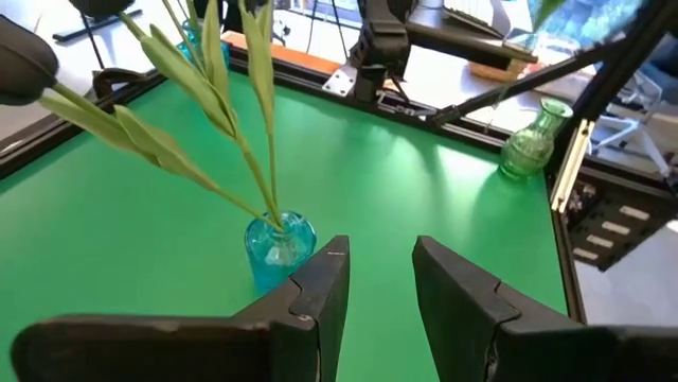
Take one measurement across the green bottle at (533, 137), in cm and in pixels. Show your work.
True size ~ 5.9 cm
Opposite edges: (522, 128), (551, 152)
Apparent size = sqrt((551 - 522)**2 + (152 - 128)**2) = 38 px
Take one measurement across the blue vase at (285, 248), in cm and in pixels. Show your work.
True size ~ 6.6 cm
Opposite edges: (249, 259), (315, 240)
Apparent size = sqrt((315 - 249)**2 + (259 - 240)**2) = 69 px
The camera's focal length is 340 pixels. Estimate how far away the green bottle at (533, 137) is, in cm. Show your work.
Depth = focal length * true size / apparent size = 340 * 5.9 / 38 = 52.8 cm
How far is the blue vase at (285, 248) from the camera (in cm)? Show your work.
Depth = focal length * true size / apparent size = 340 * 6.6 / 69 = 32.5 cm
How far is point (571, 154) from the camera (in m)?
0.563
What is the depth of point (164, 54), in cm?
17.8
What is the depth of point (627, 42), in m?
0.475
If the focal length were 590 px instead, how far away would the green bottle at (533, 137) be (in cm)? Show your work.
Depth = focal length * true size / apparent size = 590 * 5.9 / 38 = 91.6 cm
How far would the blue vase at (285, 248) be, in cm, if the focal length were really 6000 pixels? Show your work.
Depth = focal length * true size / apparent size = 6000 * 6.6 / 69 = 573.9 cm
